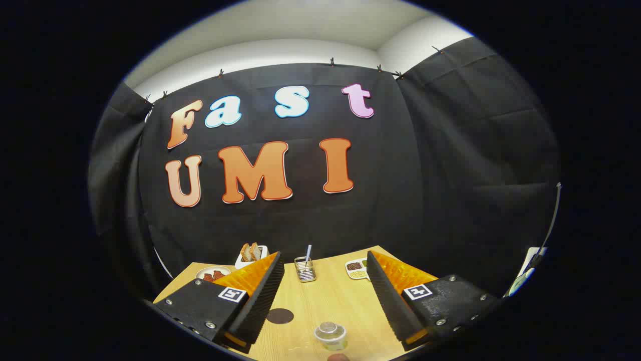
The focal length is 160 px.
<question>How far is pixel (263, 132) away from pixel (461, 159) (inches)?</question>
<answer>42.0 in</answer>
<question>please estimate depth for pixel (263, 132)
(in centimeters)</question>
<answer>73.8 cm</answer>
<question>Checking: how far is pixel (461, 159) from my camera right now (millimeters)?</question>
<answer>648 mm</answer>
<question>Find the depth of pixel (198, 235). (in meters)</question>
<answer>0.681 m</answer>
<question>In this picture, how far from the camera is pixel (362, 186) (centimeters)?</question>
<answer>82.4 cm</answer>
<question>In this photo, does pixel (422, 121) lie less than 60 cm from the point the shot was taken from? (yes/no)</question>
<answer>no</answer>
